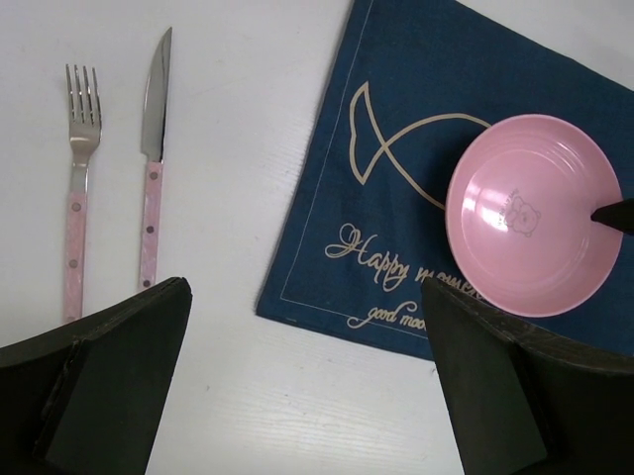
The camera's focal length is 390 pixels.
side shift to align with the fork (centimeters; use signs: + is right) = -18.7
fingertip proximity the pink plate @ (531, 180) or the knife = knife
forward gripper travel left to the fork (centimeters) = 20.4
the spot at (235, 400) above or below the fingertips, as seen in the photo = below
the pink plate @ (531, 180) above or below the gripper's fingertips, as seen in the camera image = above
